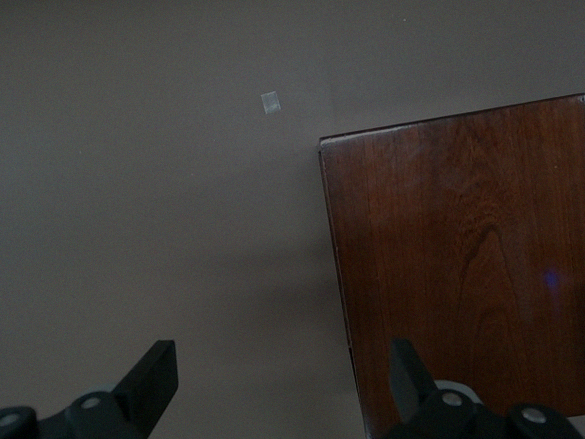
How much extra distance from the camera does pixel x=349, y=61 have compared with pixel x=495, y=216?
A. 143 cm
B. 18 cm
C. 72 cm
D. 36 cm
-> B
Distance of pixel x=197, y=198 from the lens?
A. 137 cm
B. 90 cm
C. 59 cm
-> C
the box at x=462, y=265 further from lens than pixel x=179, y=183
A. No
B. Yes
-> A
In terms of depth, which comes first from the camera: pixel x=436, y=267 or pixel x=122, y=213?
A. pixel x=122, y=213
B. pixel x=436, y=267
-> B
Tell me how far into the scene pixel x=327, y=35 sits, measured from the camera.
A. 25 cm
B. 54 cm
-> B
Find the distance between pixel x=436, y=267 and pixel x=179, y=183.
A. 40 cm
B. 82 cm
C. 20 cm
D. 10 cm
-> A
